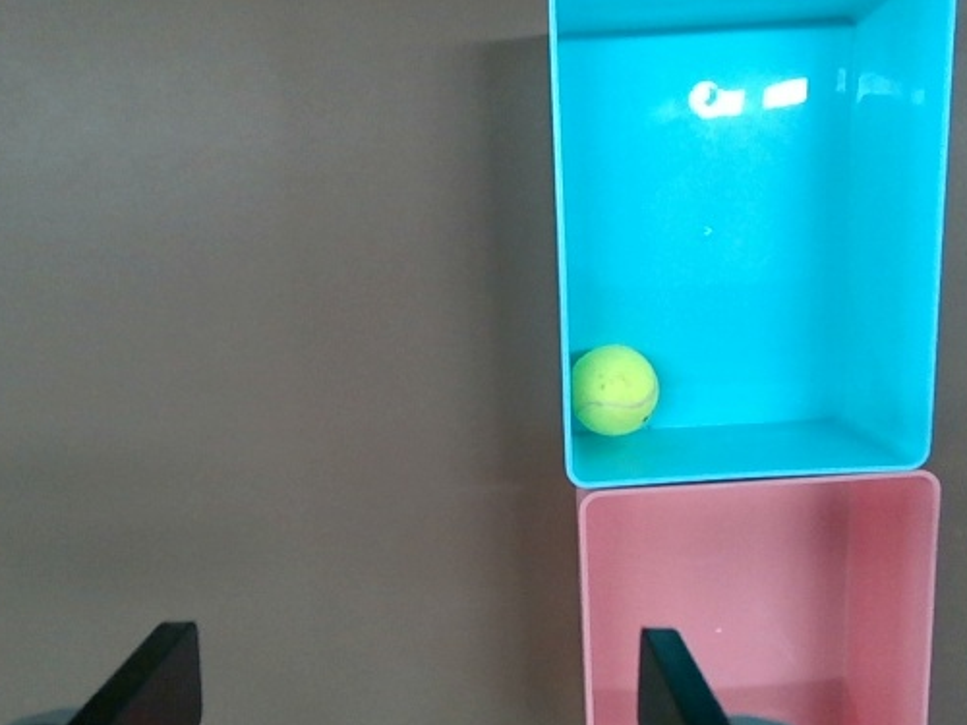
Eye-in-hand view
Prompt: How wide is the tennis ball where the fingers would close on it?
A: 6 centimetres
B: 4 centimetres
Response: A

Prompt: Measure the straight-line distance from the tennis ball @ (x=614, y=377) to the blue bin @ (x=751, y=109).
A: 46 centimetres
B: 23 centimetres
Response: B

